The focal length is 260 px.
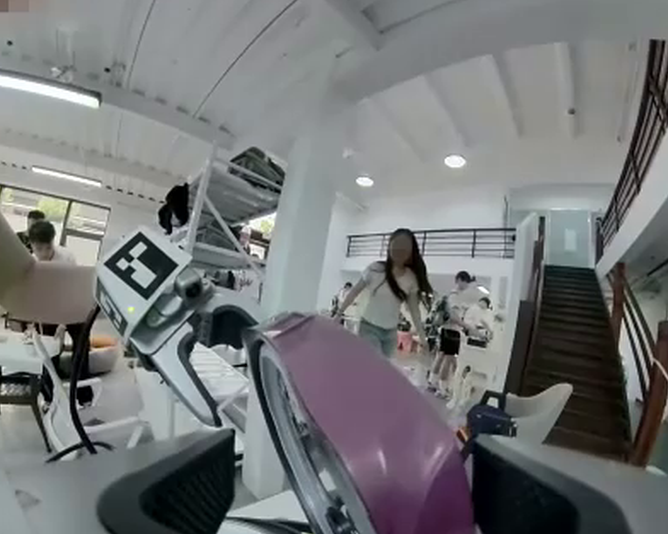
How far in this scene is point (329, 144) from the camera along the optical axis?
5.040 ft

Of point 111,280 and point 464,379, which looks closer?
point 111,280

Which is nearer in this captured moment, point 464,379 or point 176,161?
point 464,379

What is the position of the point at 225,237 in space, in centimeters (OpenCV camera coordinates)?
(-71.9, -20.5, 167.0)

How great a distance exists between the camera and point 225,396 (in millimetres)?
1369

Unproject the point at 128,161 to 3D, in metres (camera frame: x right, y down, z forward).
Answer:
(-3.173, -1.743, 3.389)

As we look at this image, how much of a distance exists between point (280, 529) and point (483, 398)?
4.329 ft

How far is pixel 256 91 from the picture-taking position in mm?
2008

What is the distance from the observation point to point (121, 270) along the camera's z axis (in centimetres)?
19.2

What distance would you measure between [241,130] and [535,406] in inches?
130.42

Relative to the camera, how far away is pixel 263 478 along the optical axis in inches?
47.74

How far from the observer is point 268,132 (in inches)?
85.13

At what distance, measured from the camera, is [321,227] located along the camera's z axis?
1504 millimetres

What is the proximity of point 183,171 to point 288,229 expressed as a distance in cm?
353.2

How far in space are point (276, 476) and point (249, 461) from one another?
0.665 ft

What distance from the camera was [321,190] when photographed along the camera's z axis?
4.917 ft

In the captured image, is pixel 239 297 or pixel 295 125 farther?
pixel 295 125
